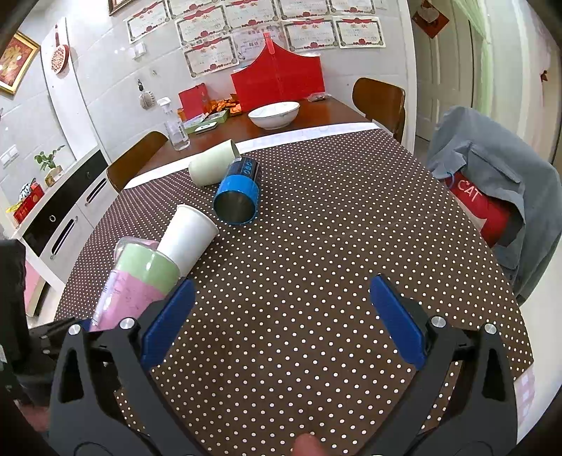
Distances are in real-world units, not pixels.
Can you estimate how far the point at (154, 106) is from the point at (182, 65)? No need to be exact.
Answer:
12 inches
depth of the point at (182, 65)
No need to be exact.
Answer:
35 inches
Depth reading at the point at (177, 256)? No need to be exact.
Answer:
10 inches
how far between the point at (283, 75) and the point at (293, 344)
No need to be exact.
Answer:
39 inches
Relative to the camera, is the point at (283, 75) nearer than the point at (318, 165)? Return a boolean.
Answer:
False
What margin of depth does the point at (276, 287) have over the point at (293, 344)? No need to be exact.
Answer:
2 inches
Say the depth of the point at (154, 106). No need to be exact.
Answer:
40 inches
